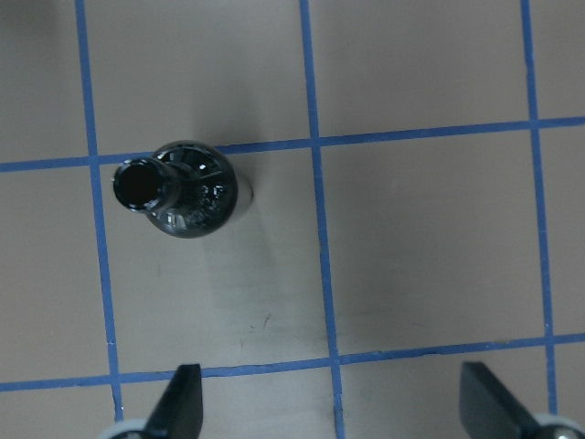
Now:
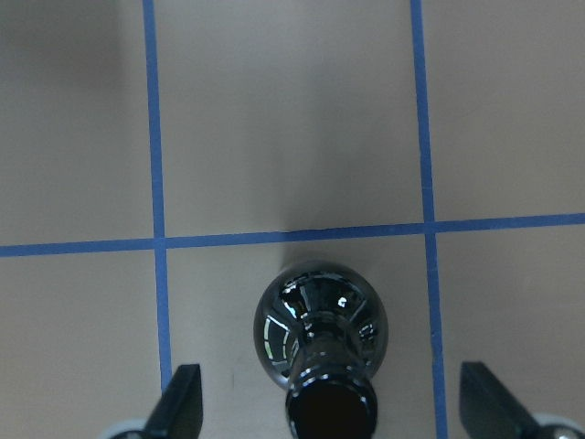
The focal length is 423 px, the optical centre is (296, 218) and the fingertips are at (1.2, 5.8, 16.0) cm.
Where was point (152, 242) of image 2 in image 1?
[87, 160]
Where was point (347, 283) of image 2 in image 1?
[211, 158]
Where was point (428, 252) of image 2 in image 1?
[314, 162]
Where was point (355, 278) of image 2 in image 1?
[219, 157]
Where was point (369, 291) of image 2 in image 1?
[227, 167]
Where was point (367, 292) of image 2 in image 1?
[226, 167]
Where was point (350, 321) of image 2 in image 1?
[202, 177]
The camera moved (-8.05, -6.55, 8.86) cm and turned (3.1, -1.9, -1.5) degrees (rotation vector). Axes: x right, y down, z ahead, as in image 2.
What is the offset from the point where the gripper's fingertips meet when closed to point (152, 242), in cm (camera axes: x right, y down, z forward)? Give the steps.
Same point in image 1: (87, 160)
Lens distortion: small
With the camera's turn undone = (87, 160) rotated by (-3.1, 1.9, 1.5) degrees = (107, 179)
Shift in y = 179 - 242 = -63 px
Pixels from centre = 179 - 218 = -39 px
Depth = (focal length * move down - pixels from centre * move ahead) / shift = (423 * (-6.55) - (-39) * 8.86) / (-63) = (-2770.65 - (-345.54)) / (-63) = -2425.11 / (-63) = 38.5 cm
Right of the camera = (x - centre x) * depth / focal length = (152 - 296) * 38.5 / 423 = -13.1 cm
Down from the camera = (y - centre y) * depth / focal length = (242 - 218) * 38.5 / 423 = 2.2 cm
From the fingertips = (right, down, depth) - fingertips = (-13.1, 2.2, 38.5) - (1.2, 5.8, 16.0) = (-14.3, -3.6, 22.5) cm
Would closing now pinch that exact spot? no
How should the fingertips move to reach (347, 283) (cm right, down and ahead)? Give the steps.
Same point in image 1: (211, 158)
Lens distortion: small
With the camera's turn undone = (211, 158) rotated by (-3.1, 1.9, 1.5) degrees = (227, 179)
Shift in x = 227 - 347 = -120 px
Pixels from centre = 227 - 296 = -69 px
Depth = (focal length * move right - pixels from centre * move ahead) / shift = (423 * (-8.05) - (-69) * 8.86) / (-120) = (-3405.15 - (-611.34)) / (-120) = -2793.81 / (-120) = 23.3 cm
Right of the camera = (x - centre x) * depth / focal length = (347 - 296) * 23.3 / 423 = 2.8 cm
Down from the camera = (y - centre y) * depth / focal length = (283 - 218) * 23.3 / 423 = 3.6 cm
From the fingertips = (right, down, depth) - fingertips = (2.8, 3.6, 23.3) - (1.2, 5.8, 16.0) = (1.6, -2.2, 7.3) cm
Would closing now pinch that exact spot? no
